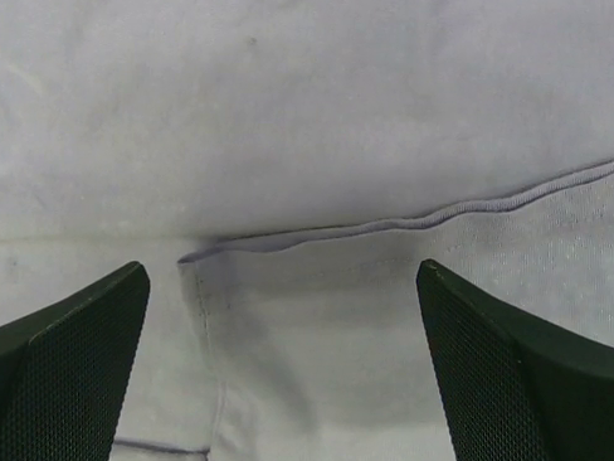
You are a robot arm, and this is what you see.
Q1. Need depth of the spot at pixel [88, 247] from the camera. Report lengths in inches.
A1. 7.2 inches from the camera.

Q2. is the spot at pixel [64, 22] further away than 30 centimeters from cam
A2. nope

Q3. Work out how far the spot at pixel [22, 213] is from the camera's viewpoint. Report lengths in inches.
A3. Approximately 7.1 inches.

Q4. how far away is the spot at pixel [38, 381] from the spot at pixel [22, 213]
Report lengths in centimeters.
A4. About 11.3 centimeters apart.

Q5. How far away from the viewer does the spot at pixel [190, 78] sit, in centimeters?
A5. Its depth is about 16.5 centimeters.

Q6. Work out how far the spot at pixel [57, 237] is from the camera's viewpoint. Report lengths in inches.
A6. Roughly 7.2 inches.

